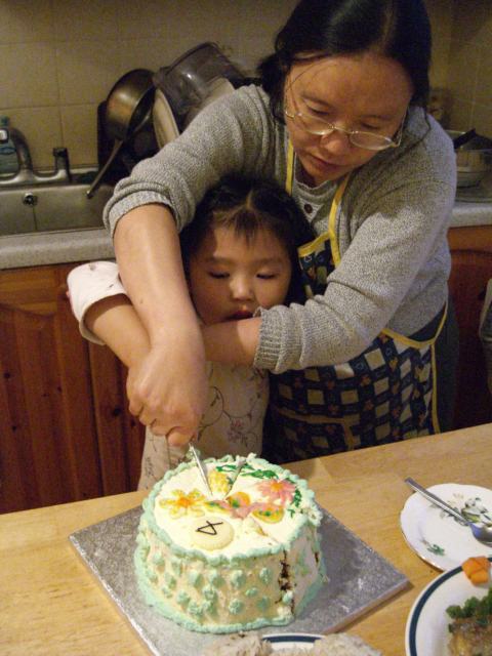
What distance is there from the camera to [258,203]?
1145 mm

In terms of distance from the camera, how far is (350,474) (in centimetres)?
102

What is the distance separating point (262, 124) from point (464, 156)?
3.54 ft

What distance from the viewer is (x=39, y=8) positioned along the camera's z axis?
204 centimetres

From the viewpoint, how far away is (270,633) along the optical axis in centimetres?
75

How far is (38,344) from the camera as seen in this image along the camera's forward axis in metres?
1.76

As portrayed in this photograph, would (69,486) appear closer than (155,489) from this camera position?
No

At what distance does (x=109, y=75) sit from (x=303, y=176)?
1.24 meters

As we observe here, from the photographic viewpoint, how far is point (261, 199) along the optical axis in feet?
3.79

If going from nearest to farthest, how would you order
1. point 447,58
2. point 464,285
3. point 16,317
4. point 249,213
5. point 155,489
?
point 155,489 < point 249,213 < point 16,317 < point 464,285 < point 447,58

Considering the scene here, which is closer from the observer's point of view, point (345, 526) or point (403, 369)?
point (345, 526)

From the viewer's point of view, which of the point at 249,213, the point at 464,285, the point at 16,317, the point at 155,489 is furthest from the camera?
the point at 464,285

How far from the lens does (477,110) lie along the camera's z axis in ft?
7.66

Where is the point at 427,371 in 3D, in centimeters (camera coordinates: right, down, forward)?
(36, 9, 136)

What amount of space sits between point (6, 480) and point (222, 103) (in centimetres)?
127

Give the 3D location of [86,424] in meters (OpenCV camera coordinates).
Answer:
(-0.44, 0.26, 1.88)

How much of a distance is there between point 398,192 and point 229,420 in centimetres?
48

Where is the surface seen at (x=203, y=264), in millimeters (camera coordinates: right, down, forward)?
(-71, -105, 1150)

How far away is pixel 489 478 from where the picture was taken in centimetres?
102

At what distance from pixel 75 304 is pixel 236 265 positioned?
0.27 metres

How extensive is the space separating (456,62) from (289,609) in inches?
85.6

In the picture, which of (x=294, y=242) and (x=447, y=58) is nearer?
(x=294, y=242)

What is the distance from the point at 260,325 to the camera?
38.3 inches
